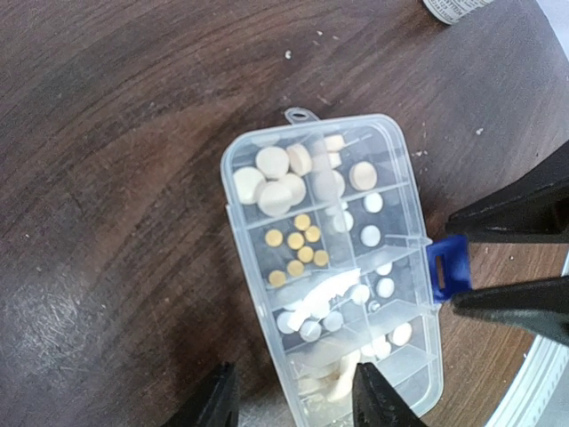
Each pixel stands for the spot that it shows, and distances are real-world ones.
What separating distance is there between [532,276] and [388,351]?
0.16 meters

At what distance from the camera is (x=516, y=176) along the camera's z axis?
0.556 feet

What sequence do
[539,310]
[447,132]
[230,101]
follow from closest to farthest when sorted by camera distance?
1. [539,310]
2. [230,101]
3. [447,132]

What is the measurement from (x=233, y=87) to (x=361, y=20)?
0.260 ft

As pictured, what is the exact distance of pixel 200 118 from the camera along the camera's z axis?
9.7cm

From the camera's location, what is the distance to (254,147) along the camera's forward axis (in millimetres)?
91

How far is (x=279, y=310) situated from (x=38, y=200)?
9.2 centimetres

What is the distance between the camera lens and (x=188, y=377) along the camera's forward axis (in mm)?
93

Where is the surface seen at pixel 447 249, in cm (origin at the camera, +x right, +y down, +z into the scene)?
(5.9, 1.0, 10.3)

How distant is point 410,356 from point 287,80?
0.12m

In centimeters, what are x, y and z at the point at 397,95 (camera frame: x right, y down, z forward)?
(5.1, -6.1, 12.9)

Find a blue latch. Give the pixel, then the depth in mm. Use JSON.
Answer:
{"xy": [444, 265], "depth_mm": 105}

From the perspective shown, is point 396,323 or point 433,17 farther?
point 433,17

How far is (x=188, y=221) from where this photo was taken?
9.6cm

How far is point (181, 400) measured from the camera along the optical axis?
0.301ft

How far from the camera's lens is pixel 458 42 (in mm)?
153

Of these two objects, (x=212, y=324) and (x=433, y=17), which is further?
(x=433, y=17)

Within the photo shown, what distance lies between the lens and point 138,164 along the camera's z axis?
0.09 m
